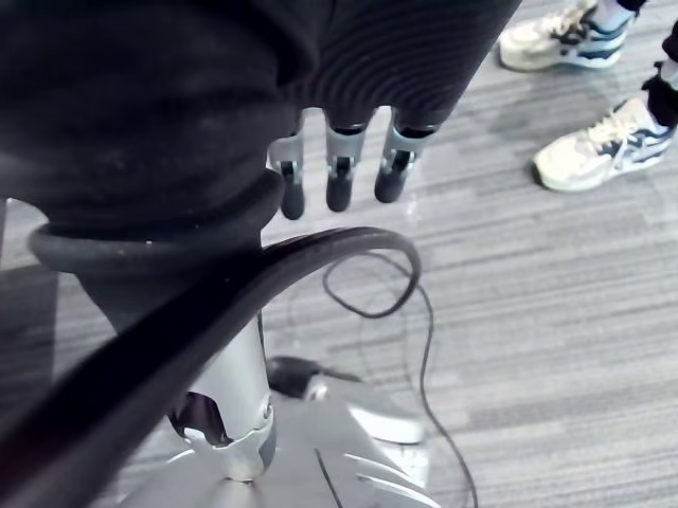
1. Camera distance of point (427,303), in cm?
58.5 centimeters
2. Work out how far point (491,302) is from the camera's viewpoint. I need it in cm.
57.2 centimeters
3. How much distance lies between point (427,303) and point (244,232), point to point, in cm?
56.1 centimeters
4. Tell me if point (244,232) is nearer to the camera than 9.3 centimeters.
yes
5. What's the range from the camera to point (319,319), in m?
0.607 meters
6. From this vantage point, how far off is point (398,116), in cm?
9.5 centimeters
